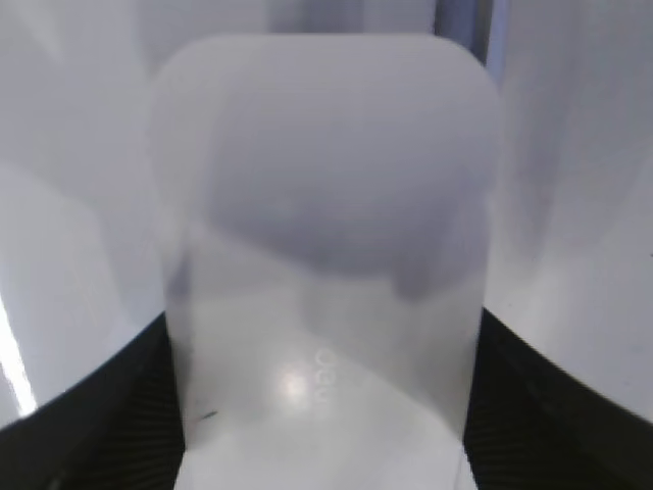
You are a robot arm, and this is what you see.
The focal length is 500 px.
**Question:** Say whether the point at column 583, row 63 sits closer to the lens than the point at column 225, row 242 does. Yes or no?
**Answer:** No.

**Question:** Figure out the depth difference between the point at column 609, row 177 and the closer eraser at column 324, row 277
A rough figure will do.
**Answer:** It's 6 centimeters farther away.

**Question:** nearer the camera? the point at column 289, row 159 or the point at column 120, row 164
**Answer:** The point at column 289, row 159, it seems.

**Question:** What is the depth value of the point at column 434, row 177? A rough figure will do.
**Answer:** It's about 9 centimeters away.

